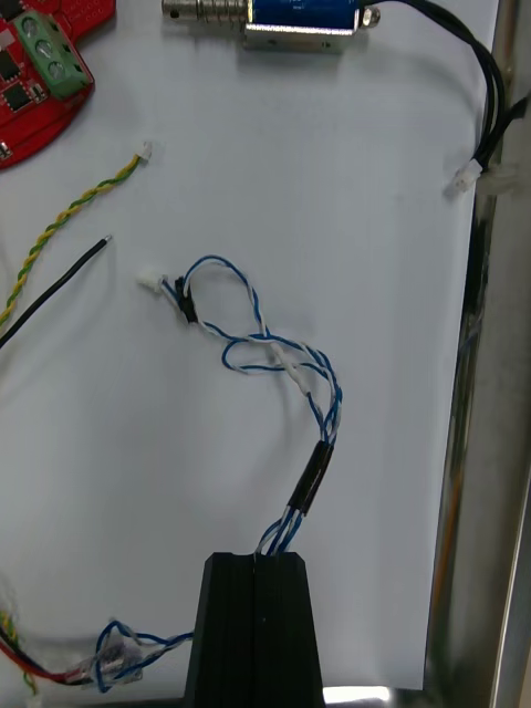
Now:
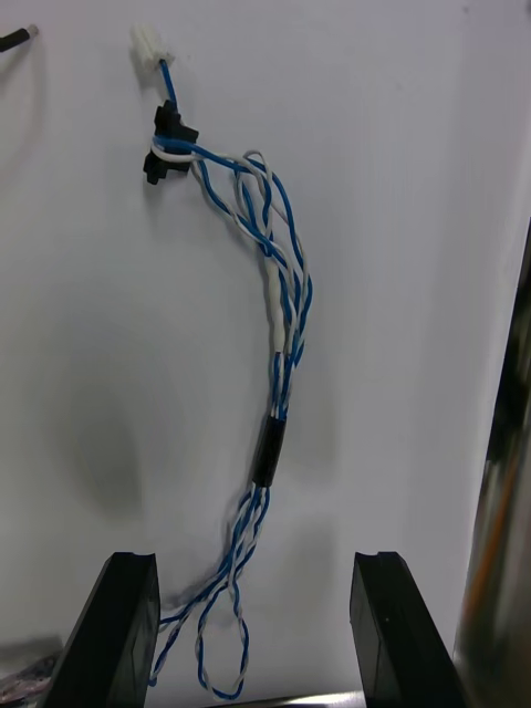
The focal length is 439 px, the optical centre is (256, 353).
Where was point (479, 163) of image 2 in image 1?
[418, 296]
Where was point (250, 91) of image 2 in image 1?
[249, 261]
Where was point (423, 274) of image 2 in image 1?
[380, 375]
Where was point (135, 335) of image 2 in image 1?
[173, 423]
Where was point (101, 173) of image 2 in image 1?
[149, 319]
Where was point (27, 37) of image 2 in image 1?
[104, 243]
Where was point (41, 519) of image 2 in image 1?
[107, 549]
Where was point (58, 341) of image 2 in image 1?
[120, 427]
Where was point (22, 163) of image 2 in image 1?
[99, 315]
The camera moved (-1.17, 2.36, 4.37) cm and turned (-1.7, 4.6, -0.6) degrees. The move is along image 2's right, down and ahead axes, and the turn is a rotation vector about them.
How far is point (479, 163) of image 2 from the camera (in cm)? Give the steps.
Match in image 1: (418, 296)
Lens distortion: small
Corrected for the turn = (418, 296) rotated by (1.7, -4.6, 0.6) degrees = (380, 286)
Shift in y = 286 - 163 = 123 px
Pixels from centre = 286 - 353 = -67 px
Depth = (focal length * move down - pixels from centre * move ahead) / shift = (439 * 2.36 - (-67) * 4.37) / 123 = (1036.04 - (-292.79)) / 123 = 1328.83 / 123 = 10.8 cm
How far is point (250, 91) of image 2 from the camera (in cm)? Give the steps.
Match in image 1: (249, 261)
Lens distortion: small
Corrected for the turn = (249, 261) rotated by (1.7, -4.6, 0.6) degrees = (215, 247)
Shift in y = 247 - 91 = 156 px
Pixels from centre = 247 - 353 = -106 px
Depth = (focal length * move down - pixels from centre * move ahead) / shift = (439 * 2.36 - (-106) * 4.37) / 156 = (1036.04 - (-463.22)) / 156 = 1499.26 / 156 = 9.6 cm
